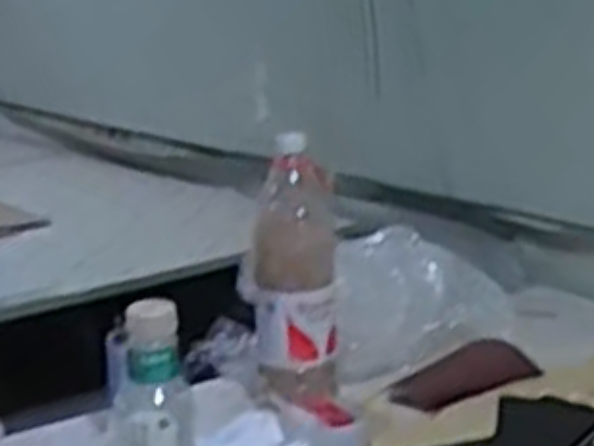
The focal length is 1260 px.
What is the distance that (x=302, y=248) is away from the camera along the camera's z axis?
131.0cm

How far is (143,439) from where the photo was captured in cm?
101.8

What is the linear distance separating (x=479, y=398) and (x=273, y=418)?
275 mm

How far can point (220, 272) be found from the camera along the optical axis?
1808 millimetres

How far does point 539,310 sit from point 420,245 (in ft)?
0.71

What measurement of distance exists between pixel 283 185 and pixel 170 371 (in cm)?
34.3

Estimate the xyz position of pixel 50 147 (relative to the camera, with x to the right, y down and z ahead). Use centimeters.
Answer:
(-49.0, -15.1, 251.9)

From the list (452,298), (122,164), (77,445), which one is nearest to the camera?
(77,445)

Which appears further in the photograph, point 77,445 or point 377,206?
point 377,206

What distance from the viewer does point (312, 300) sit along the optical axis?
1308 mm

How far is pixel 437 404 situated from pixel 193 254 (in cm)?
72.9

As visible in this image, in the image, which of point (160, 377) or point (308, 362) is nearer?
point (160, 377)

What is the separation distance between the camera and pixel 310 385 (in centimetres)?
133.6

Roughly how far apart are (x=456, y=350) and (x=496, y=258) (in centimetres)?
50.6

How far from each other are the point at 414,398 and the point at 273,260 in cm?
22.4

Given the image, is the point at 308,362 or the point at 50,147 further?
the point at 50,147

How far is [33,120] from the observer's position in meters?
2.60

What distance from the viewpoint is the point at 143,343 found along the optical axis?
99.7cm

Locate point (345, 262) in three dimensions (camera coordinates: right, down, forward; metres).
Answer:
(0.054, 0.044, 1.421)

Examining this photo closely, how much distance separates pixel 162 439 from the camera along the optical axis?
1015mm

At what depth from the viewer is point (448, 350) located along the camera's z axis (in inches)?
56.91

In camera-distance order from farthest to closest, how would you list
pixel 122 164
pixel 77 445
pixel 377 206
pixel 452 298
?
pixel 122 164, pixel 377 206, pixel 452 298, pixel 77 445

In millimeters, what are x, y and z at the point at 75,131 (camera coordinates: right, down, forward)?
(-443, -183, 2534)
